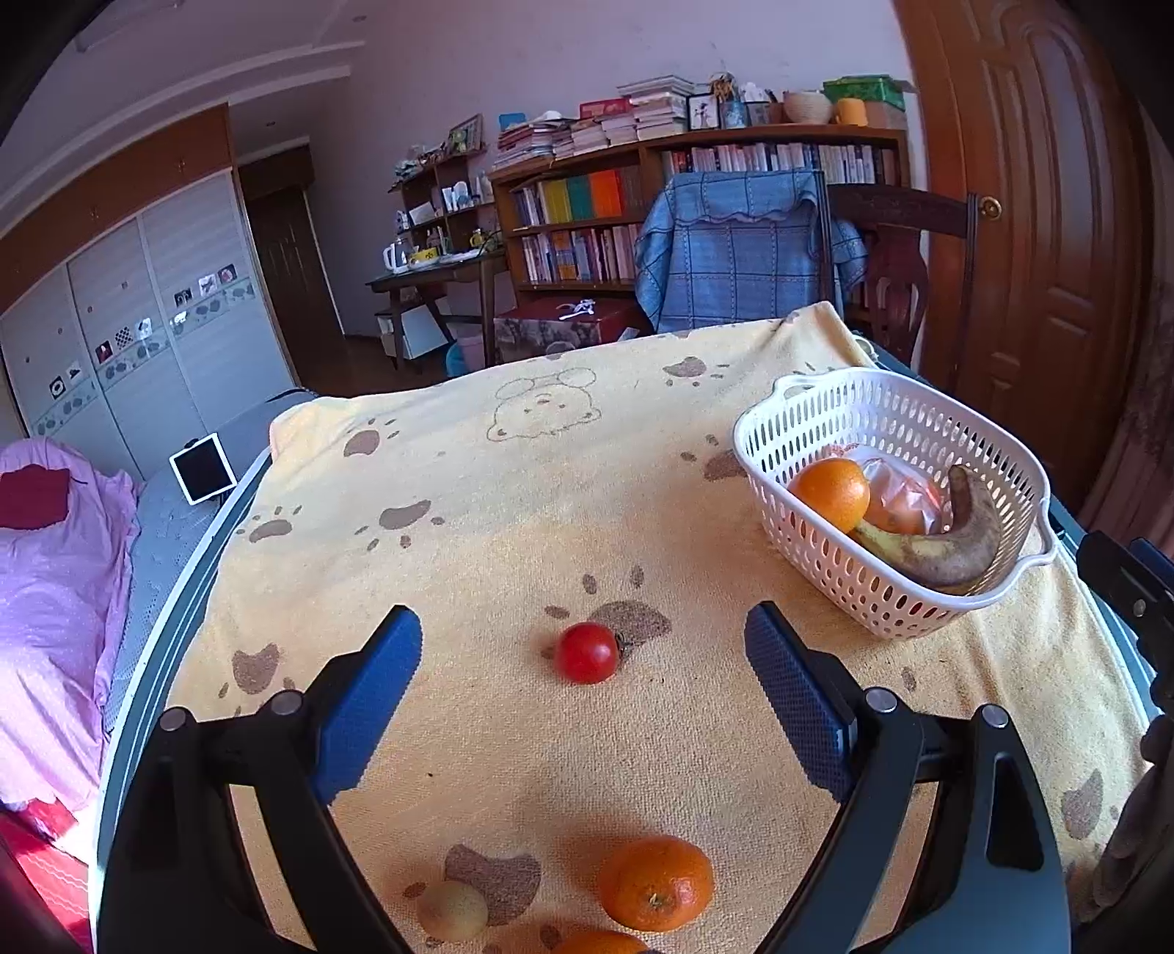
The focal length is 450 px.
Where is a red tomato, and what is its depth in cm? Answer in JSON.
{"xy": [586, 652], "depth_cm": 19.2}
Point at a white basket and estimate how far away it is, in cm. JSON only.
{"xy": [814, 411], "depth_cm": 25.6}
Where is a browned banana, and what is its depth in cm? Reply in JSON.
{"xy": [946, 547], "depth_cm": 15.6}
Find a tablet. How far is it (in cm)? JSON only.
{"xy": [203, 466], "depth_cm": 96.7}
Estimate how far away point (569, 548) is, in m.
0.272
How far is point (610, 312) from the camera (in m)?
1.393
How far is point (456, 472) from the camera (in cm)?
35.1
